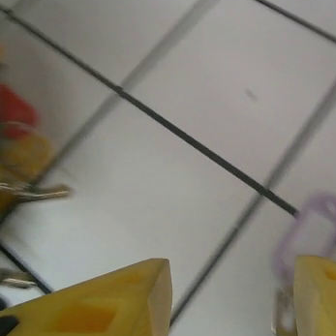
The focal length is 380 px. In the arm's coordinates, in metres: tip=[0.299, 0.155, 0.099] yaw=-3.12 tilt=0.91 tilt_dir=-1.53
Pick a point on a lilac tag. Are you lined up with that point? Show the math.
Lilac tag: pixel (309, 234)
Spot straight below the gripper: (238, 296)
Error right in the image: about 0.035 m
Error up in the image: about 0.027 m
Image right, in the arm's axes = (cos(yaw), sin(yaw)) = (cos(-3.12), sin(-3.12)) = (-1.000, -0.022)
Image up, in the arm's axes = (-sin(yaw), cos(yaw)) = (0.022, -1.000)
Move = error right * image right + error up * image up = 0.035 * (-1.000, -0.022) + 0.027 * (0.022, -1.000) = (-0.034, -0.028) m
Goal = tip + move = (0.299, 0.155) + (-0.034, -0.028) = (0.265, 0.127) m
Length of the move = sqrt((-0.034)^2 + (-0.028)^2) = 0.044 m
Lined up (within 0.02 m)? 0.044 >= 0.02, so no
